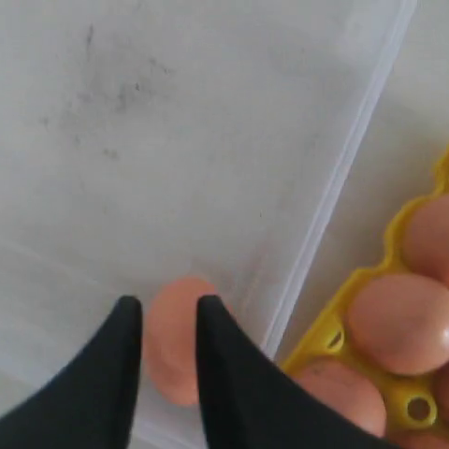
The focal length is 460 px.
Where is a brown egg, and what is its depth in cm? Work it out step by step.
Position in the image: (406, 320)
Edge pixels: (377, 363), (437, 282)
Size in the image = sqrt((437 - 377)^2 + (363 - 282)^2) = 101 px
True size: about 4.1 cm
Distance = focal length * true size / size in the image = 460 * 4.1 / 101 = 18.7 cm
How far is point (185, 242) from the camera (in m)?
0.24
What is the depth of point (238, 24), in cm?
27.8
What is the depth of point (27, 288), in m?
0.24
